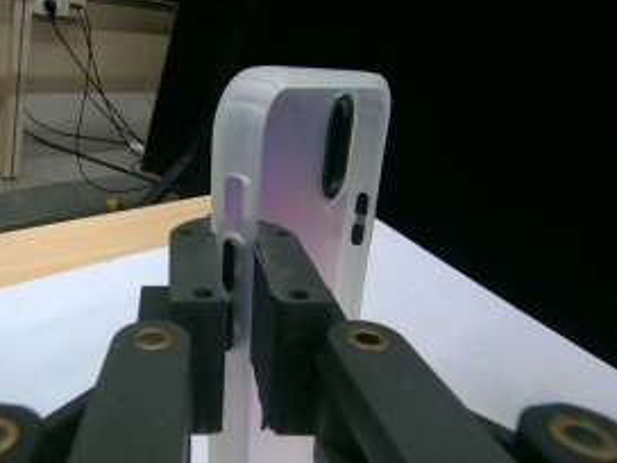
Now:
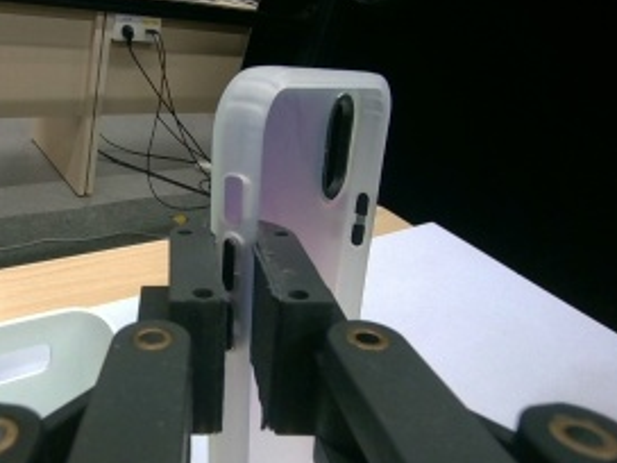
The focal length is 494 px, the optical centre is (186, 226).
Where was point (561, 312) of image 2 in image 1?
[461, 285]
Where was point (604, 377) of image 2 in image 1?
[495, 346]
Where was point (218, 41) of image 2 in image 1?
[145, 19]
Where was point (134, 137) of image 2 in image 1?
[63, 117]
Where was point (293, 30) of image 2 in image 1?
[221, 8]
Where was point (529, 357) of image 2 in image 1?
[428, 330]
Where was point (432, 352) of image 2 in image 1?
hidden
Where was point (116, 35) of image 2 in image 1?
[38, 8]
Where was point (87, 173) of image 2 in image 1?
[12, 155]
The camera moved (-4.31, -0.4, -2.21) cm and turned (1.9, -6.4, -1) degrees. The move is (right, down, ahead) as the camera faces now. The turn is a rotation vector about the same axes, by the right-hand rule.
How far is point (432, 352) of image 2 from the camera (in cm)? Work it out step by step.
Match in image 1: hidden, so can't triangulate
Estimated depth ≈ 46.0 cm
